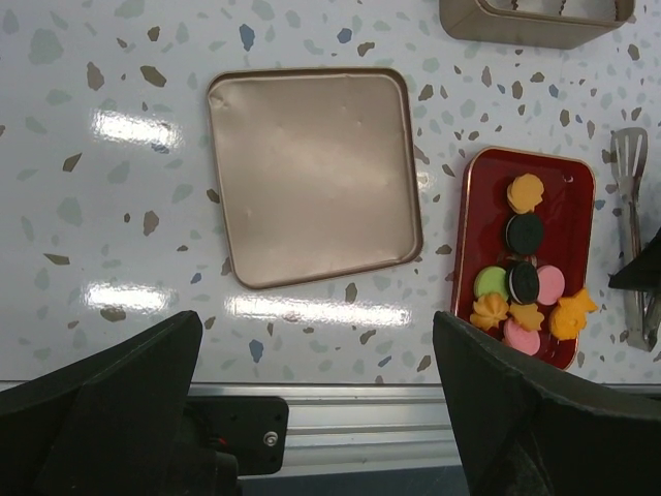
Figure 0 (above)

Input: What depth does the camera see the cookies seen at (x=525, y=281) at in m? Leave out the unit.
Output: 0.425
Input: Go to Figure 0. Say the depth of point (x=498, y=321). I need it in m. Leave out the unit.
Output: 0.423
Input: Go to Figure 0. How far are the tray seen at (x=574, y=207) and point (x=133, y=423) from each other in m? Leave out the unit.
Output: 0.489
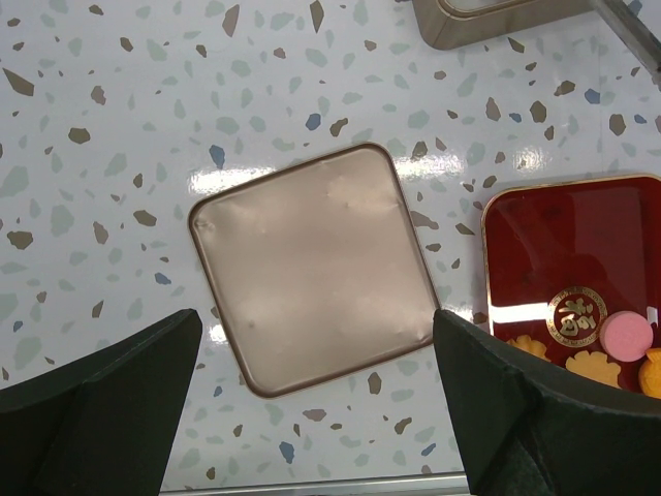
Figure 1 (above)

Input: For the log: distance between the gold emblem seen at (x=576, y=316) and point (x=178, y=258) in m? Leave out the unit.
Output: 0.360
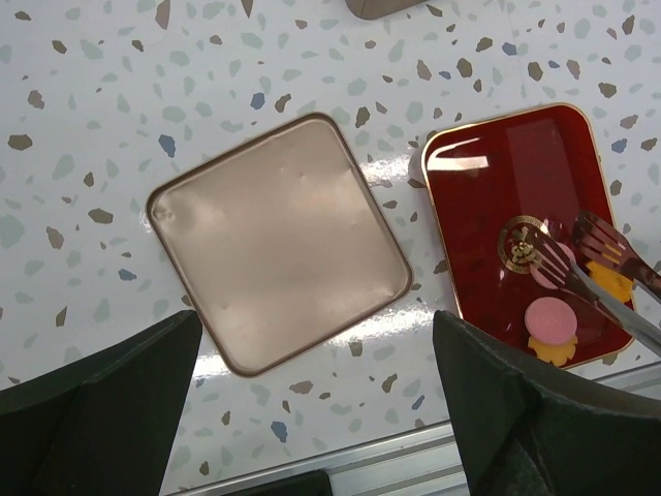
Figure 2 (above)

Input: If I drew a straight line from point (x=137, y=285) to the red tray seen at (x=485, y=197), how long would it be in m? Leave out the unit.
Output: 0.326
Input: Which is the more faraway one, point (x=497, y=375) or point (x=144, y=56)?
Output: point (x=144, y=56)
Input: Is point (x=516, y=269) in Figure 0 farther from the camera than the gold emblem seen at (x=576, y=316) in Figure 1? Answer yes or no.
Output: yes
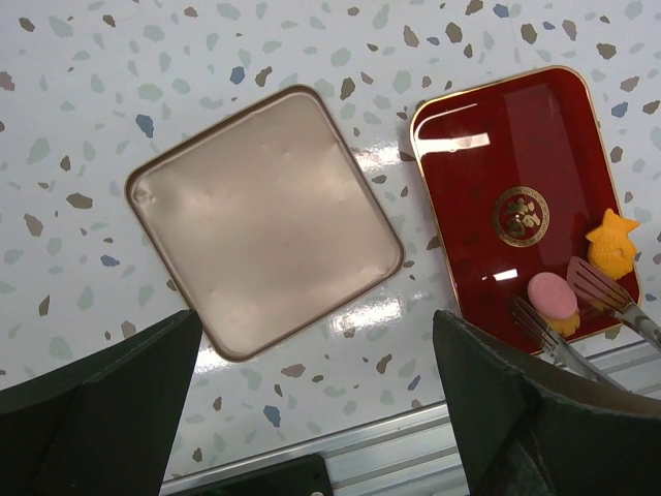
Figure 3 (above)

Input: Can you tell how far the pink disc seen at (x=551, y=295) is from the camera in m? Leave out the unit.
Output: 0.352
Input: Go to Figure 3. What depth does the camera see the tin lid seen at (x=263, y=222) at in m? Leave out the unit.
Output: 0.347
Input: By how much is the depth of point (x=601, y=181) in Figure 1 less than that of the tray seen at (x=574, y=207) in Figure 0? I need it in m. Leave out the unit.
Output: 0.116
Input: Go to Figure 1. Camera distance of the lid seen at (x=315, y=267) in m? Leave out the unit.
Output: 0.356
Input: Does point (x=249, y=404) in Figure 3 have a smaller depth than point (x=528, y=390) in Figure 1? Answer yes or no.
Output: no
